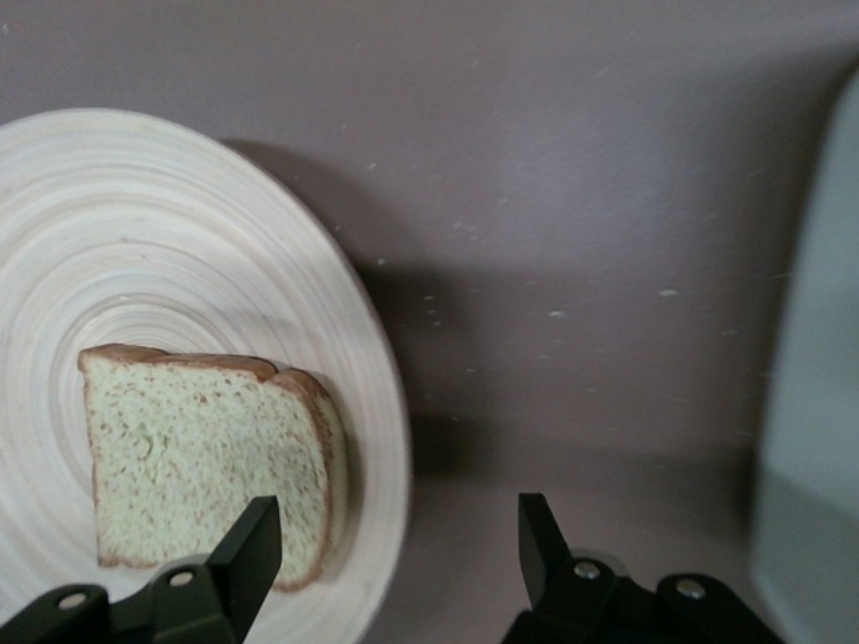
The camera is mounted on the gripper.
(1) Is it a move to the right to line the TCP up with the plate at (144, 235)? Yes or no?
Solution: no
(2) tell me up or down in the wrist image to point at the plate at (144, 235)
Reply in plain English.
Solution: Up, in its own frame.
(3) how far forward must the claw go to be level with the plate at (144, 235)
I need it in millimetres. Reply in plain English.
Solution: 98 mm ahead.
